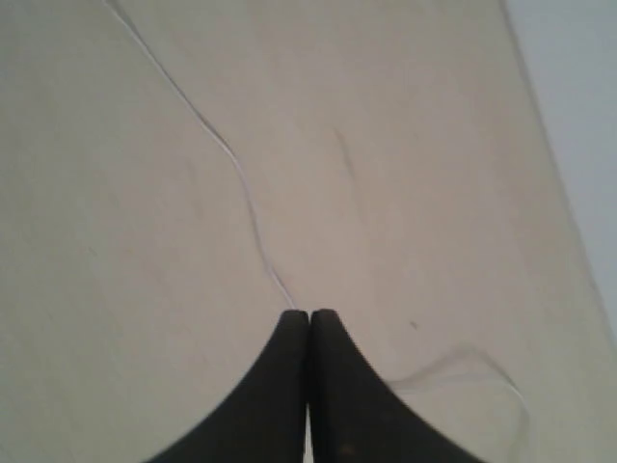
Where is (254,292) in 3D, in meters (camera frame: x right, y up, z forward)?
(-0.031, -0.047, 0.280)

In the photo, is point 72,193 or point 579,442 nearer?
point 72,193

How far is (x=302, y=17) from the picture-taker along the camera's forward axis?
269mm

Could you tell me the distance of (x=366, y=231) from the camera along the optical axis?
0.974 ft

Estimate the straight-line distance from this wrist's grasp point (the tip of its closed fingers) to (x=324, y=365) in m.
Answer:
0.03

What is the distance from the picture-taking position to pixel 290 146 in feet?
0.91

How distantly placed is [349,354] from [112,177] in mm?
197

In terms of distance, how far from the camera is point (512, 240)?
33.0cm

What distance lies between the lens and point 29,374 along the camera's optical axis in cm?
24.9

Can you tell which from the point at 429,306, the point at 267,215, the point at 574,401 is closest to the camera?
the point at 267,215

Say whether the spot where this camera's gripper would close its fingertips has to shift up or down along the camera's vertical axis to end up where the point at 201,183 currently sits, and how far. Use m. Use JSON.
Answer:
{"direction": "up", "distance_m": 0.048}

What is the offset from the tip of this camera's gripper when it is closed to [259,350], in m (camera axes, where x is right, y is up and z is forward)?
(-0.028, -0.050, 0.164)

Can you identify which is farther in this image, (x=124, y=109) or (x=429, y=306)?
(x=429, y=306)

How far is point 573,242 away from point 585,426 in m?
0.14

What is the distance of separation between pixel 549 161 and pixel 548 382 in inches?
6.34

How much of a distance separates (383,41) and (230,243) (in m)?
0.15

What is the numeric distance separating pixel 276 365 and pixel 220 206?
0.614ft

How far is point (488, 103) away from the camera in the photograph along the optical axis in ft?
1.03

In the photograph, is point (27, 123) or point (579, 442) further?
point (579, 442)

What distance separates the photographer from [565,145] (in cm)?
31.4

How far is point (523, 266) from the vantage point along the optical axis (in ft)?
1.10

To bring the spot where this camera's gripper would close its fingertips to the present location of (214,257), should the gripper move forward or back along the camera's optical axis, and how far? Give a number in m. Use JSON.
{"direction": "forward", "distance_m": 0.150}

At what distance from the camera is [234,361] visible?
28.0 cm

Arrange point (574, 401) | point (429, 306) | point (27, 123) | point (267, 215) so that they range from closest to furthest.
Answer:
1. point (27, 123)
2. point (267, 215)
3. point (429, 306)
4. point (574, 401)

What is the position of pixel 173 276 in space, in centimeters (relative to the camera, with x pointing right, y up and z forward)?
(-7.5, -3.5, 26.5)

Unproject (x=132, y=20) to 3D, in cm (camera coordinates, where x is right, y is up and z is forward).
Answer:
(-8.8, 9.7, 24.3)

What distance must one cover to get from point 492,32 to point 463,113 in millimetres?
55
